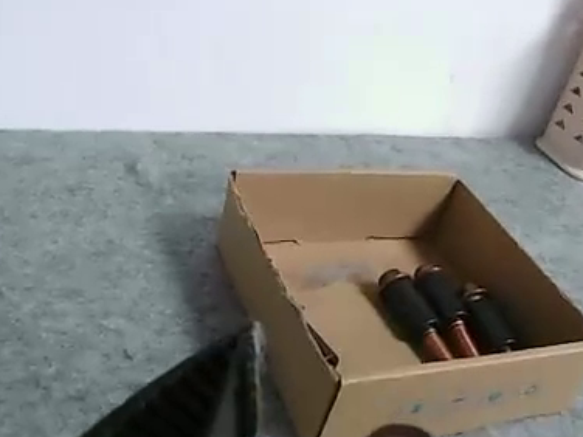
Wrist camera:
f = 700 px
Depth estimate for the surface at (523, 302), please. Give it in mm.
393 mm
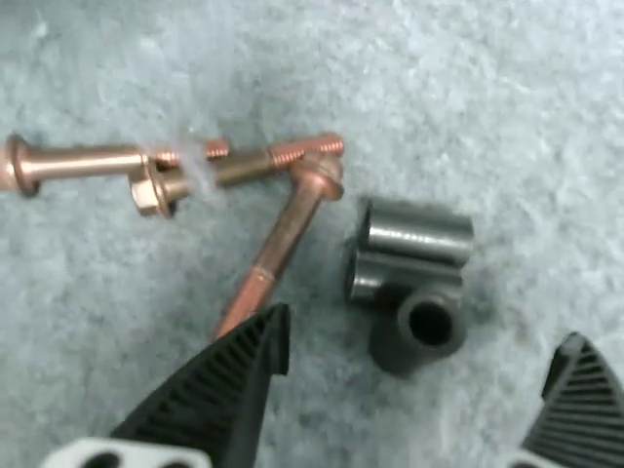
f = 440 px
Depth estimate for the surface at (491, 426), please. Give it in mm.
134 mm
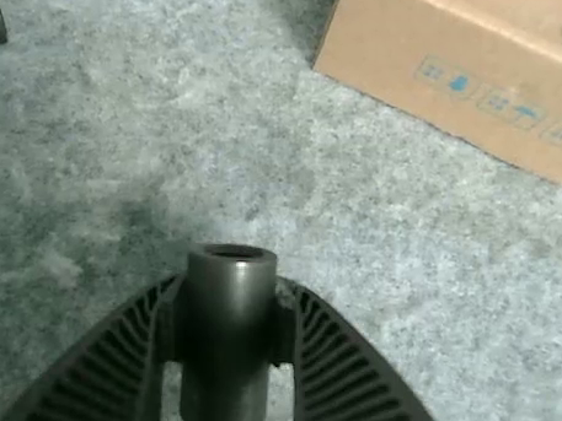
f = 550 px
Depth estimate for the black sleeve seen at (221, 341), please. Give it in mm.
115 mm
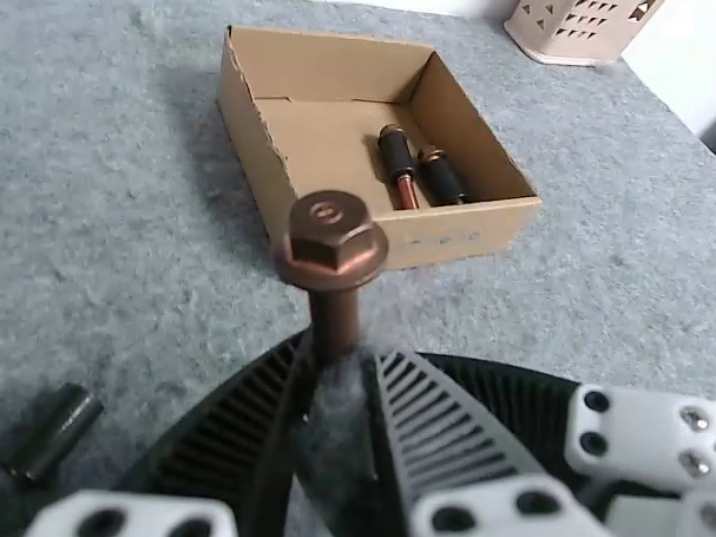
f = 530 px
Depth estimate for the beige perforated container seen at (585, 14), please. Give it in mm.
541 mm
